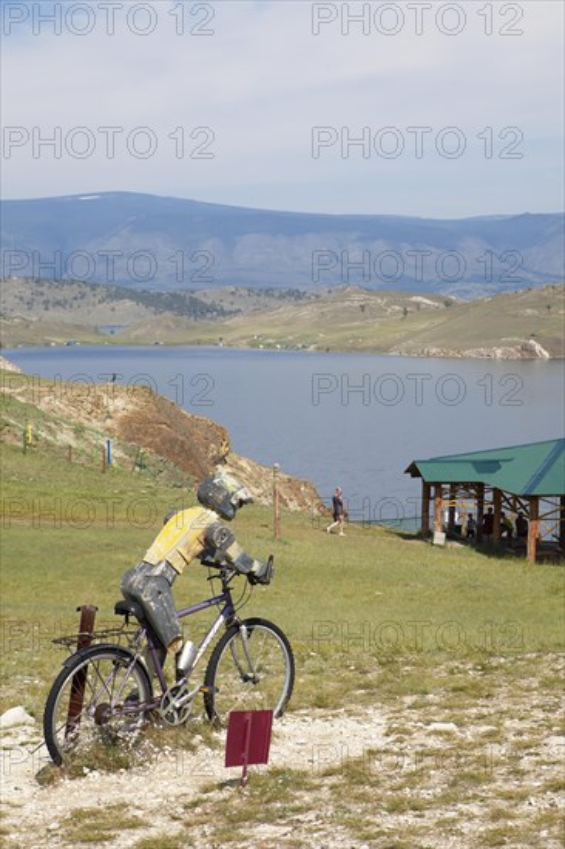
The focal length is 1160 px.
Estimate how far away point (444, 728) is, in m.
12.367
